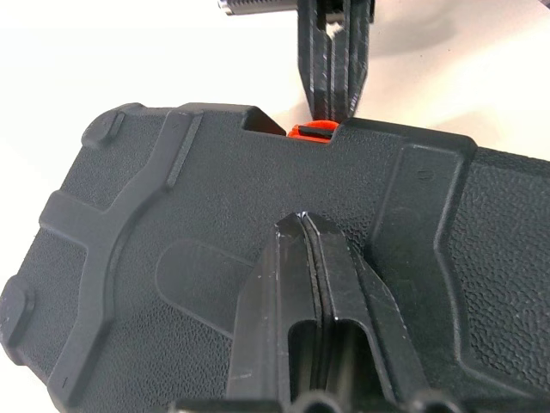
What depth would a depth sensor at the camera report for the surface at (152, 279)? about 5.0 inches
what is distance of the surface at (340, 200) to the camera about 4.3 inches
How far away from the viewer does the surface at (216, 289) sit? about 4.4 inches
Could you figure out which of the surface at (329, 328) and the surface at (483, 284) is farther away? the surface at (483, 284)
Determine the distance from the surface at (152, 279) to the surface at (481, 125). about 6.1 inches
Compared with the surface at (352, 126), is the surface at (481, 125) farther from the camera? yes
